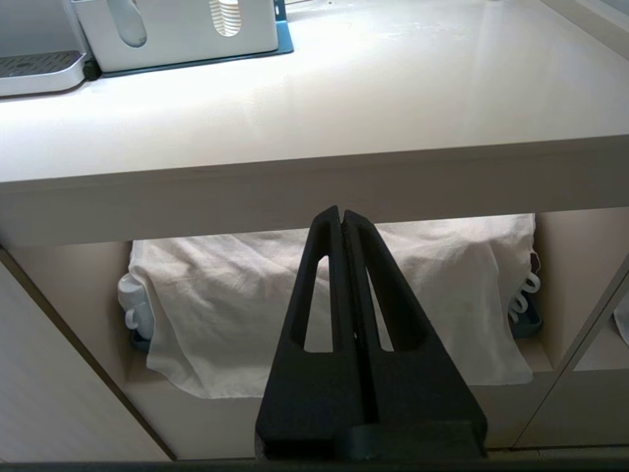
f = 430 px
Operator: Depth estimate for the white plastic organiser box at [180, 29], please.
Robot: 62.2 cm
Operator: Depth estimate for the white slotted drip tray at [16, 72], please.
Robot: 62.0 cm
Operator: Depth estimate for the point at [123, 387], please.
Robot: 81.0 cm
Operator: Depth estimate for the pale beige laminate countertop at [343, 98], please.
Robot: 53.2 cm
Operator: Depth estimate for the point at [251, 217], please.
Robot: 49.4 cm
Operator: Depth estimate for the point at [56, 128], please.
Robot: 53.6 cm
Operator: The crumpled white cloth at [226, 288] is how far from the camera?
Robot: 77.6 cm
